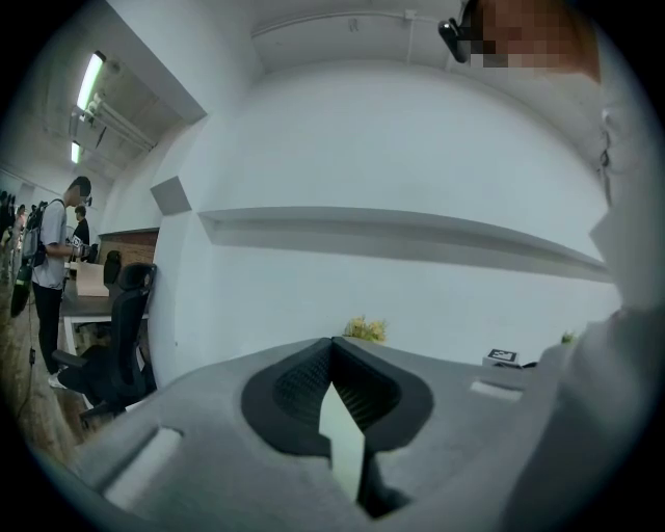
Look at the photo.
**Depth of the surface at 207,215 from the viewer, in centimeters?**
Approx. 75.2cm.

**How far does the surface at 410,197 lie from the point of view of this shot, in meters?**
Approx. 0.535m.

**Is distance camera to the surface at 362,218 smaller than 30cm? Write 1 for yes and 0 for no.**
0

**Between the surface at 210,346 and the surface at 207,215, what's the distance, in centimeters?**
Approx. 80.2cm.

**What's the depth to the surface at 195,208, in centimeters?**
Approx. 70.0cm.

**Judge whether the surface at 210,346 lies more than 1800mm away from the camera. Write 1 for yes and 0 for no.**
0

